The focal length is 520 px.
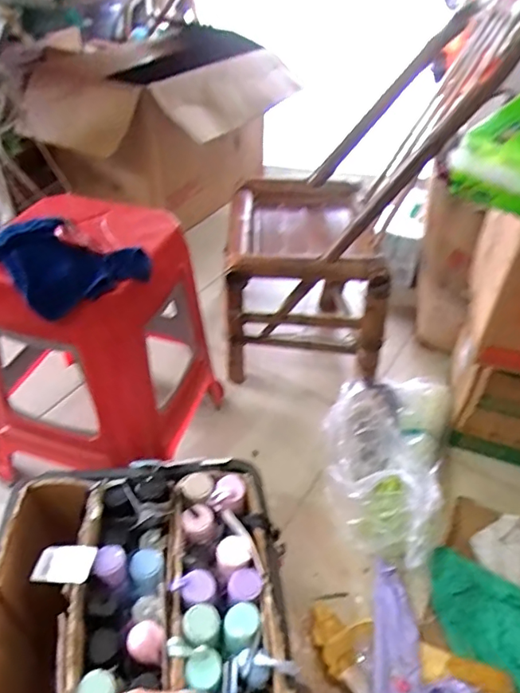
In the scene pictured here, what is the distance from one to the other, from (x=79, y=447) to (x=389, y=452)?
0.565 m

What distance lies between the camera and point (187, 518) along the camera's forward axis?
0.686 m

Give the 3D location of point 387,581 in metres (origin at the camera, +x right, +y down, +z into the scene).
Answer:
(0.215, 0.396, 0.894)

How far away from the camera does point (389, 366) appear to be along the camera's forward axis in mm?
1312

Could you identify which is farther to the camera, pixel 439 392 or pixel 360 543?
pixel 439 392

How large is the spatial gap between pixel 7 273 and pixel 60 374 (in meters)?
0.511

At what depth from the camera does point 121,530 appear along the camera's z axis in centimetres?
69.3

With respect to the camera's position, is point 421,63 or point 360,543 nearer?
point 360,543

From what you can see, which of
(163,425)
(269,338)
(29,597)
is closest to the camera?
(29,597)

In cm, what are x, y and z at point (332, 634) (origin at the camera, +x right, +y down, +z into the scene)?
(11.4, 45.5, 83.7)

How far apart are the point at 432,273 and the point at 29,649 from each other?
1.115 metres

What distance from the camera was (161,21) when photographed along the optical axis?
198.0cm

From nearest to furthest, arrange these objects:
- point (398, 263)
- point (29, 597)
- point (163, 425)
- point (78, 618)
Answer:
point (78, 618) → point (29, 597) → point (163, 425) → point (398, 263)

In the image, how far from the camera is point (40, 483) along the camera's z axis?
0.711 meters

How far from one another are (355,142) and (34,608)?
1.089 metres

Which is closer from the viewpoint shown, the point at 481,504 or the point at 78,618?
the point at 78,618

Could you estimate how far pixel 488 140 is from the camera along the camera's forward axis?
0.654 metres

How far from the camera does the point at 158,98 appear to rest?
134.5 centimetres

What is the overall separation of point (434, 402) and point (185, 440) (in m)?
0.528

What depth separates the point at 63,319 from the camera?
0.713 metres

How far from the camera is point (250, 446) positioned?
1.134m

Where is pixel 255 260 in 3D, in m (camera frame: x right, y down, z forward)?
(-0.010, -0.170, 1.007)

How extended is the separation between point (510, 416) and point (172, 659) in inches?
30.64
